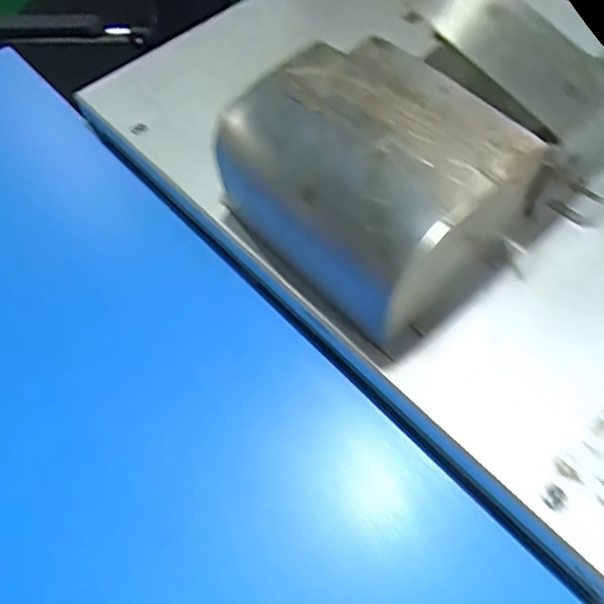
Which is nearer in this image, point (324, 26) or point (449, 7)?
point (449, 7)

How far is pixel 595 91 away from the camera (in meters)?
0.42

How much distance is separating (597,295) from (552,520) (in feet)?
0.60

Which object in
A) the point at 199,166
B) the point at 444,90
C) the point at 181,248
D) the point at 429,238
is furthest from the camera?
the point at 199,166

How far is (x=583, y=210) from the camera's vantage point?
0.48m

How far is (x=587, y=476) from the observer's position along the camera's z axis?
1.227ft

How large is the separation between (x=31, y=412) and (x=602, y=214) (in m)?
0.97

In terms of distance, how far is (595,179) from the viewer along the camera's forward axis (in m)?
0.50

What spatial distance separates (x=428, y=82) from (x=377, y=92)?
38 mm

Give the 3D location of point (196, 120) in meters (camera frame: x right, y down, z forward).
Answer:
(-0.109, -0.187, 0.582)

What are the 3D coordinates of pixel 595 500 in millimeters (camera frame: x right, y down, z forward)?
(192, 129, 369)

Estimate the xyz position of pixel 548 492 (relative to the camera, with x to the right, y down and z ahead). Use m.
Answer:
(0.163, 0.126, 0.374)

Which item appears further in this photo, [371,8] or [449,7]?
[371,8]

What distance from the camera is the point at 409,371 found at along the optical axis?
418 millimetres

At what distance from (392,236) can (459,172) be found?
0.08 metres

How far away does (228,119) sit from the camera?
0.43 meters

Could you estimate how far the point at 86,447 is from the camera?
1.01 m

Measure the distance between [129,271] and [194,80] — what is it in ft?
0.71

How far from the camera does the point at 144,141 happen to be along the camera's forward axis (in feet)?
1.77

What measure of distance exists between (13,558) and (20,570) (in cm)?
1.9

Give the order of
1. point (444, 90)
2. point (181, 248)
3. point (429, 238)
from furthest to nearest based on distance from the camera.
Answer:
1. point (181, 248)
2. point (444, 90)
3. point (429, 238)

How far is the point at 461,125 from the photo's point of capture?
1.302ft

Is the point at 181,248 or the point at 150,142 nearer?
the point at 181,248
